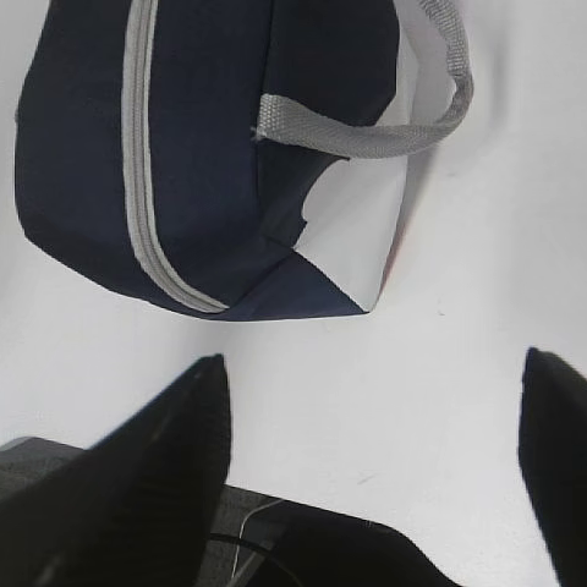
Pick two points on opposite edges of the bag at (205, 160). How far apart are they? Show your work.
Actual span ~ 20.4 cm
Edges: (16, 160), (405, 160)
Span in pixels = 405 - 16 = 389 px
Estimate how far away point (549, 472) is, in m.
0.103
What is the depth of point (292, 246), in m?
0.348
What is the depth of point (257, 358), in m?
0.447
